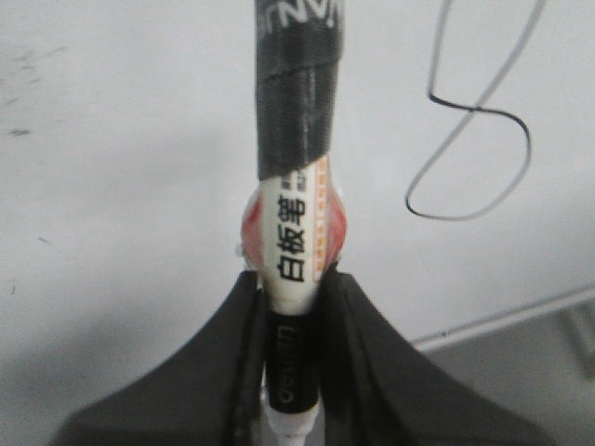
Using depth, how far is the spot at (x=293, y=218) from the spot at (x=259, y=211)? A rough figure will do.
11 millimetres

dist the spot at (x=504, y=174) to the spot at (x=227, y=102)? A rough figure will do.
181 millimetres

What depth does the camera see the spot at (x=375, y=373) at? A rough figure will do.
74 millimetres

